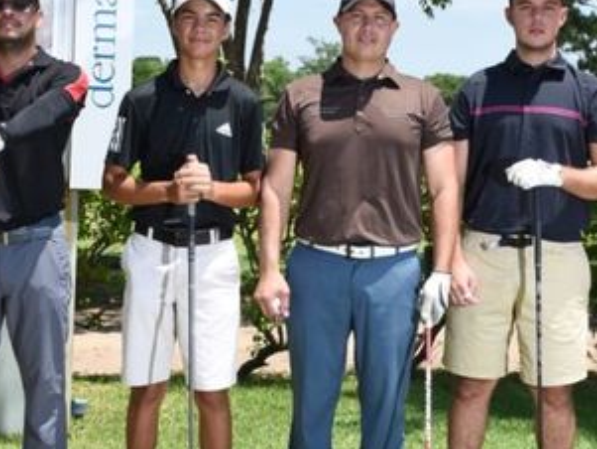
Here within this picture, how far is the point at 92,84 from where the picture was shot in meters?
7.68

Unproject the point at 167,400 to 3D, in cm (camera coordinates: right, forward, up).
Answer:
(-92, 910, -123)

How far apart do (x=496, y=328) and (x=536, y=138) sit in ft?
2.62

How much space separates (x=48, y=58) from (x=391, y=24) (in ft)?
4.60

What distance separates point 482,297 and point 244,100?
1.26 meters

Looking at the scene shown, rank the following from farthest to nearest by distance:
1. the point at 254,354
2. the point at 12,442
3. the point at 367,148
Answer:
the point at 254,354 → the point at 12,442 → the point at 367,148

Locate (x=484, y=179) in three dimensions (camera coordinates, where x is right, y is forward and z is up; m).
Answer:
(0.76, 5.35, 0.18)

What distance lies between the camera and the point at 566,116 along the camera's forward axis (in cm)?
526

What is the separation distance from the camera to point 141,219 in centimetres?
526

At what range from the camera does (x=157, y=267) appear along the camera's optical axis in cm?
520

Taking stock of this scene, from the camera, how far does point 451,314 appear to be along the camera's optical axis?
550cm

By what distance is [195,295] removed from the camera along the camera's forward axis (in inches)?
204

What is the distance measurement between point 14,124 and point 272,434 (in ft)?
12.5

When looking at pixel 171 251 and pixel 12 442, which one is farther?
pixel 12 442

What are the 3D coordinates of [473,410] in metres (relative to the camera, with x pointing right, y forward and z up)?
(0.73, 5.49, -0.78)

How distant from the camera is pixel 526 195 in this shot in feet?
17.6

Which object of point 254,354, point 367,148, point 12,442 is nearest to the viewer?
point 367,148

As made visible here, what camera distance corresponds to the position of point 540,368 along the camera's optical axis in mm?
5318

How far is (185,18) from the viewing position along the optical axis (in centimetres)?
514

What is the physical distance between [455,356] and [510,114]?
3.36 feet

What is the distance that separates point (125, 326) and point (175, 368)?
237 inches

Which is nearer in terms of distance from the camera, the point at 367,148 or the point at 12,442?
the point at 367,148

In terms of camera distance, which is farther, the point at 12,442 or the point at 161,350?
the point at 12,442
